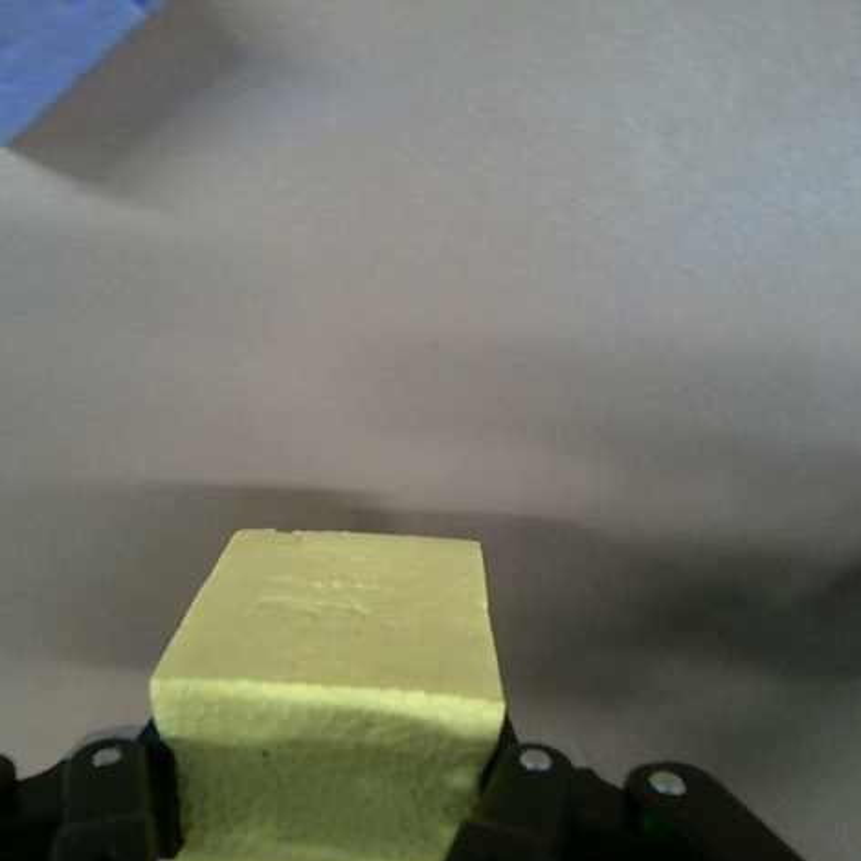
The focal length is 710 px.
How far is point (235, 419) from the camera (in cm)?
20.7
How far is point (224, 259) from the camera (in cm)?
19.2
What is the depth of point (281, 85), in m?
0.178
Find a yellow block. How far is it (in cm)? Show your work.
Pixel: (329, 707)
Edges: (153, 705), (503, 705)
Apparent size = 503 - 153 = 350 px
Real size ~ 5.8 cm
Distance = focal length * real size / apparent size = 710 * 5.8 / 350 = 11.8 cm
